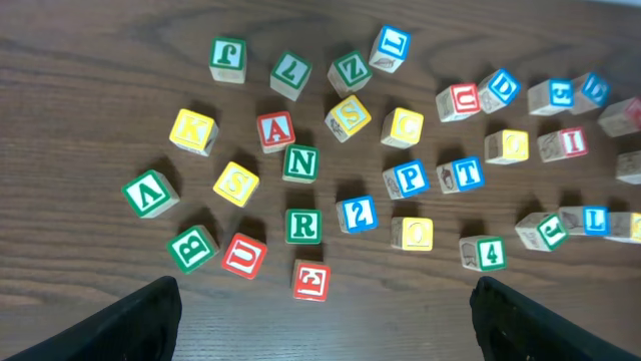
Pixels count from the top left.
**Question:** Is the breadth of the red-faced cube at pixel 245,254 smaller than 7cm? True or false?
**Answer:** true

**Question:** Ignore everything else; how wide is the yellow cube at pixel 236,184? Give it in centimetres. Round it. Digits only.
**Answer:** 3

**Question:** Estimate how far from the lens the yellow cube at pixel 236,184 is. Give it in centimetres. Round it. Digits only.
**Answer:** 28

